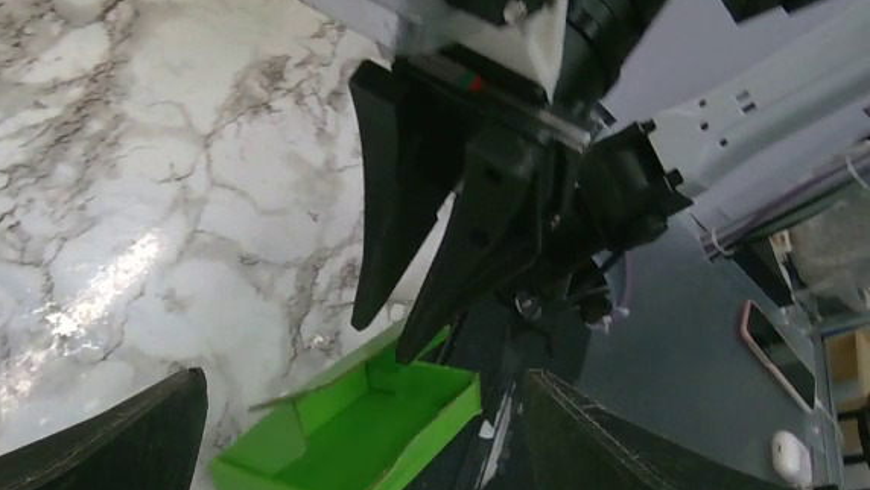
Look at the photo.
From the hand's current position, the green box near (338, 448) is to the left.
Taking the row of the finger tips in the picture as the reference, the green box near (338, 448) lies below it.
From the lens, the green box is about 302 millimetres away.
